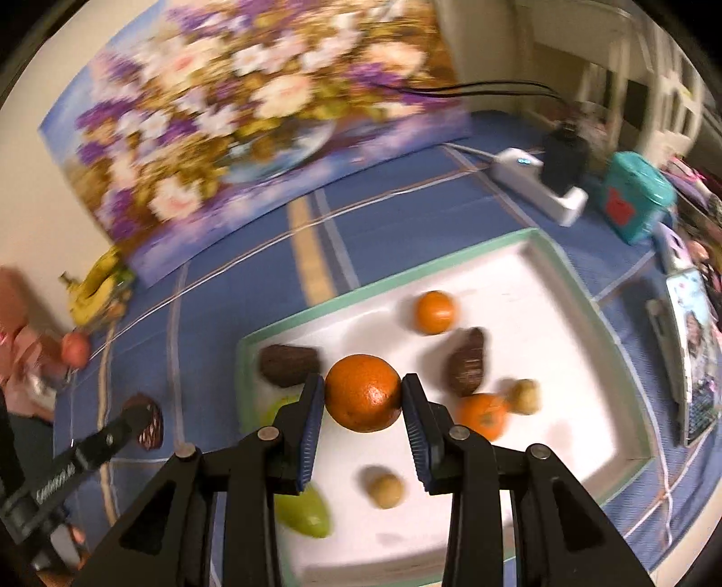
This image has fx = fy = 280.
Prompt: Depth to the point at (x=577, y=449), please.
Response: 141 millimeters

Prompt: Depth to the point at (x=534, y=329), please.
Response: 196 millimeters

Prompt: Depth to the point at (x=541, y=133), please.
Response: 322 millimeters

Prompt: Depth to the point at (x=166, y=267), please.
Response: 368 millimeters

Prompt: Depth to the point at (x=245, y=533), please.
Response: 40 millimeters

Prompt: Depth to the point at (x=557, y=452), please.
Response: 146 millimeters

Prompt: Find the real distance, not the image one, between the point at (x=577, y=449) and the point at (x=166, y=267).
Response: 559 millimeters

